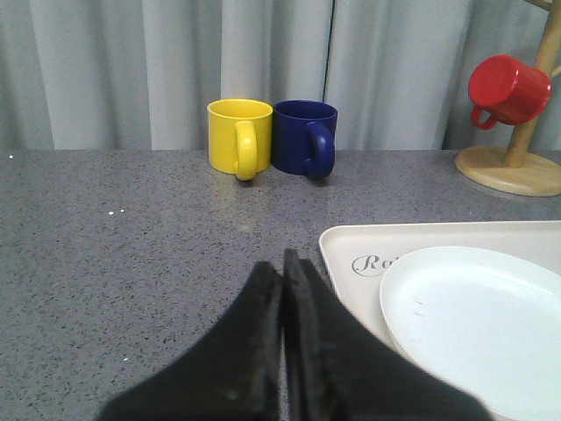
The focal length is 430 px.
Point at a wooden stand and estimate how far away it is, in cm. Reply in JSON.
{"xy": [511, 170], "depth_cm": 60.6}
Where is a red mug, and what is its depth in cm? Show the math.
Pixel: (511, 89)
Endpoints: (506, 55), (512, 124)
Apparent size = √((512 − 506)² + (124 − 55)²) = 69 px
Real size ≈ 8.7 cm
Depth = focal length × real size ÷ apparent size = 430 × 8.7 ÷ 69 = 54.2 cm
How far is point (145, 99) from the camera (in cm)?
63.2
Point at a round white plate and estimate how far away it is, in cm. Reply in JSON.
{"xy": [472, 315], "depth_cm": 35.8}
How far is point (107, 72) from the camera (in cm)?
61.2
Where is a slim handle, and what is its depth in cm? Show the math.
Pixel: (318, 166)
Endpoints: (318, 178), (322, 124)
Apparent size = √((322 − 318)² + (178 − 124)²) = 54 px
Real size ≈ 7.0 cm
Depth = focal length × real size ÷ apparent size = 430 × 7.0 ÷ 54 = 55.7 cm
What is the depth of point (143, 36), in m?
0.587
